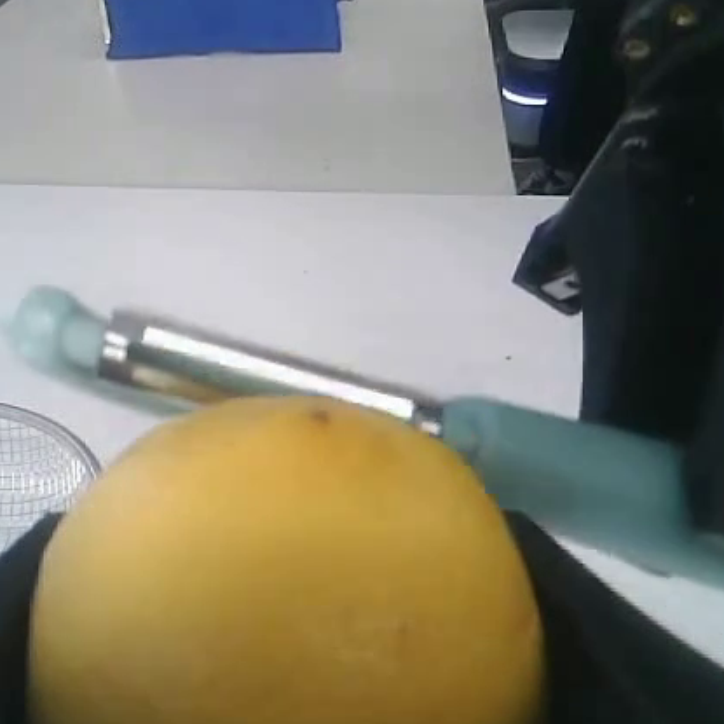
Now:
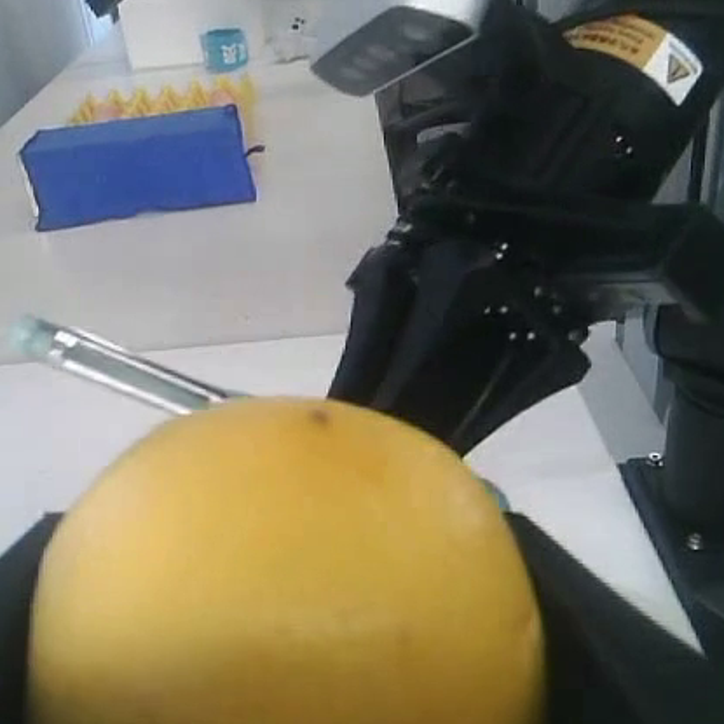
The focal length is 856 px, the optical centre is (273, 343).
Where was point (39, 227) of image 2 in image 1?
[109, 55]
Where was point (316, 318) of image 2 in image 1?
[398, 177]
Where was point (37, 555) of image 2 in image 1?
on the gripper
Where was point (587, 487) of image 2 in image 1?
hidden
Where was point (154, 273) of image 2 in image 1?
[228, 114]
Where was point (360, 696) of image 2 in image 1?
moved
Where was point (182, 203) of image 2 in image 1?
[261, 46]
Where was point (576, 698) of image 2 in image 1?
on the gripper
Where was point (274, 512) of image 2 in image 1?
moved
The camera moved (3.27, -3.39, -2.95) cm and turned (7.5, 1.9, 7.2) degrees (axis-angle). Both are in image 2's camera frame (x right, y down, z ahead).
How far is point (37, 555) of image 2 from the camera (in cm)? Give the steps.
Match in image 1: it moves with the camera, so can't triangulate
Depth by eye ≈ 10.0 cm
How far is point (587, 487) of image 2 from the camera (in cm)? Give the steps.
Match in image 1: hidden, so can't triangulate
Depth by eye ≈ 55.2 cm
